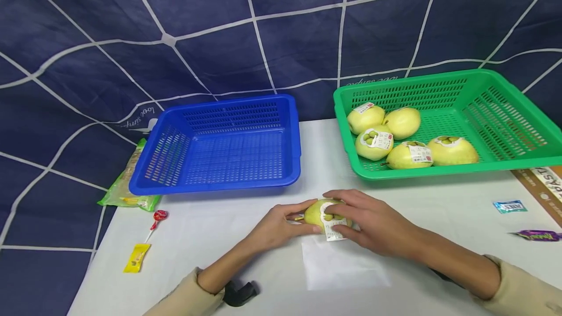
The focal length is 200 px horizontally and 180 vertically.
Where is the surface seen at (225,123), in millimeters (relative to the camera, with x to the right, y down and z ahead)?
(-165, -108, 566)

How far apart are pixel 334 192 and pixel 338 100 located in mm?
241

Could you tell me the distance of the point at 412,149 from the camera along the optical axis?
38.5 centimetres

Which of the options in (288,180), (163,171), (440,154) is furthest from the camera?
(163,171)

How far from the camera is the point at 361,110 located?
465mm

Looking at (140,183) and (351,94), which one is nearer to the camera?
(140,183)

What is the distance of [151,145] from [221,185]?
22.8 cm

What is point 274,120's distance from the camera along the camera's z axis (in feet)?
1.79

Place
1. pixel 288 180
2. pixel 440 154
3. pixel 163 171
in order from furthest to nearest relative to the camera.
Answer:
pixel 163 171 → pixel 440 154 → pixel 288 180

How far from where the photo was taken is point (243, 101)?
1.682 feet

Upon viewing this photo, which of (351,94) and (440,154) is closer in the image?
(440,154)

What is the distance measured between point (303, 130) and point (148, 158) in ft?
1.26

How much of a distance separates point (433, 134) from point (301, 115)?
12.83 inches

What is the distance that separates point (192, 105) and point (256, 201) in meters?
0.32

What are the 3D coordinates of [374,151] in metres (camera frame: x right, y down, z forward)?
(0.190, -0.015, 0.426)

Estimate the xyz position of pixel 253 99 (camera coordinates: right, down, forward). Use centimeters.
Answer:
(-7.8, -16.3, 51.0)

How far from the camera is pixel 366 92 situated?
0.48 metres

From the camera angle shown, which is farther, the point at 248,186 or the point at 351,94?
the point at 351,94

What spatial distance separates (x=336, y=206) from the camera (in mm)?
312

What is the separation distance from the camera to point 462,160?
1.247 ft

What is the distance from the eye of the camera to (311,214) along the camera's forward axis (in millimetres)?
367

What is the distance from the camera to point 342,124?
41.5 centimetres

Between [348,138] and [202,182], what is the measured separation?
1.194ft
